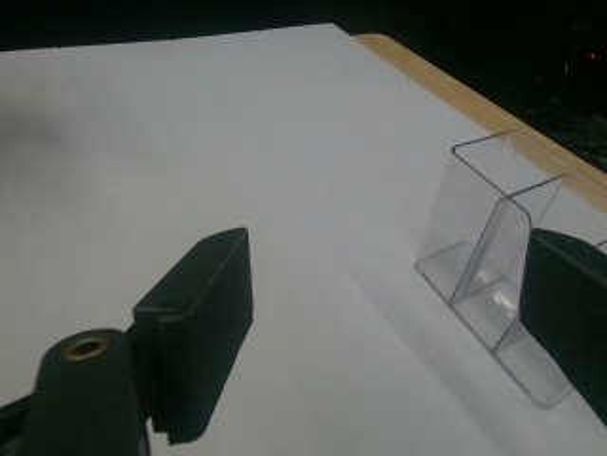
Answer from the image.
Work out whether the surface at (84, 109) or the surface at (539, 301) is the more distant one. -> surface at (84, 109)
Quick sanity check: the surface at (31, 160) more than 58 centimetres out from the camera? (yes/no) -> No
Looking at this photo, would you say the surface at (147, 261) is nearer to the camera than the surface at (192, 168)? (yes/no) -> Yes
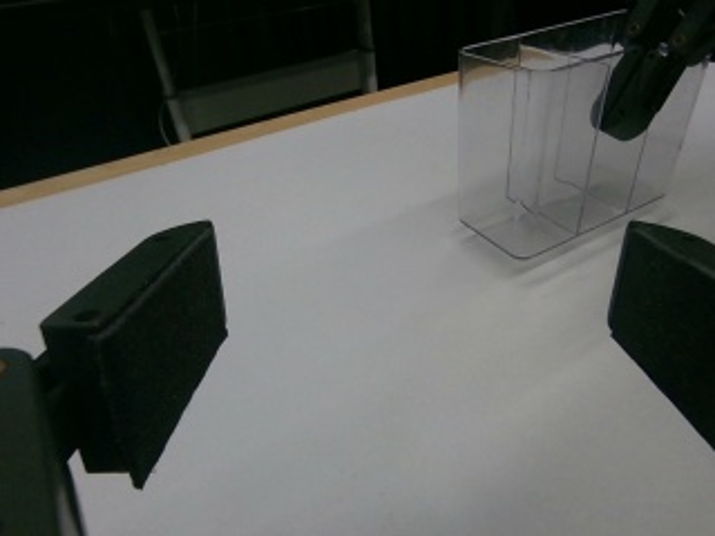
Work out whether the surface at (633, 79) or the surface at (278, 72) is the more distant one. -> surface at (278, 72)
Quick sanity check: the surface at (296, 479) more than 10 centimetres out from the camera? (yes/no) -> Yes
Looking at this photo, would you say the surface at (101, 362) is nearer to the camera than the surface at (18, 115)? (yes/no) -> Yes
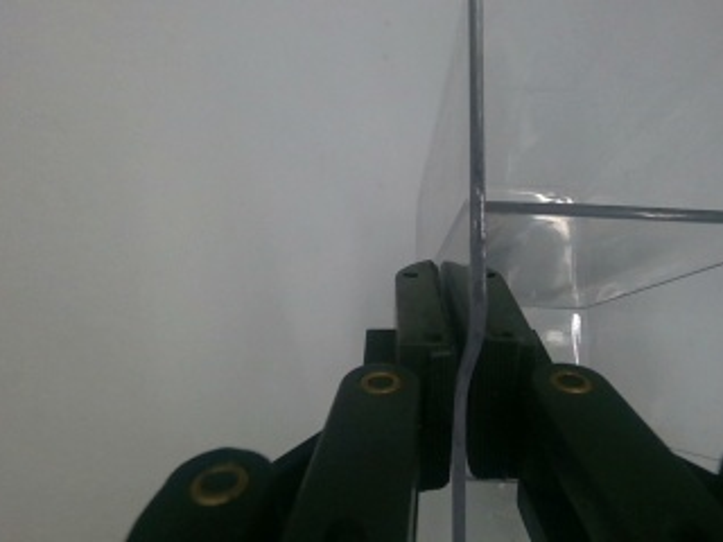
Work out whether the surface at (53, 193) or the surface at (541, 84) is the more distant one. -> surface at (541, 84)
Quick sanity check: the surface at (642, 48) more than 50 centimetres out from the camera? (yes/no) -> No
